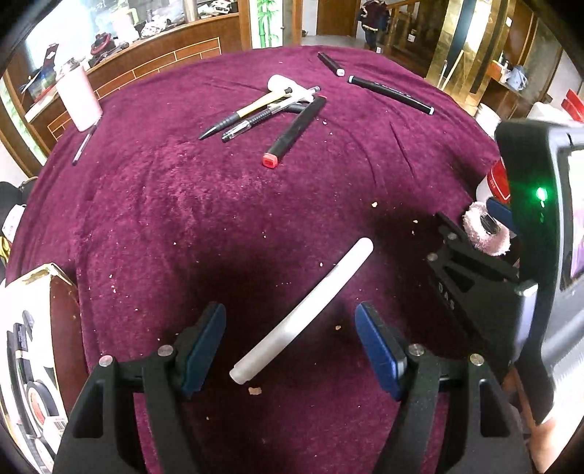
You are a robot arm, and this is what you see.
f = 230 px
[request] What's the camera depth reading for the yellow-barrelled pen at column 245, row 113 (centimetres)? Reply in plain English.
[reply] Roughly 22.0 centimeters from the viewpoint.
[request] what's the gap in depth from the surface at column 335, row 329 to the surface at column 260, row 148
Answer in centimetres. Reply in plain English.
[reply] It's 7.1 centimeters deeper.
[request] please estimate depth for the surface at column 267, row 69
Answer in centimetres. Reply in plain English.
[reply] The surface at column 267, row 69 sits about 31.3 centimeters away.
[request] Depth estimate for the surface at column 441, row 324, please. Answer in centimetres. Reply in plain English.
[reply] Roughly 13.3 centimeters.
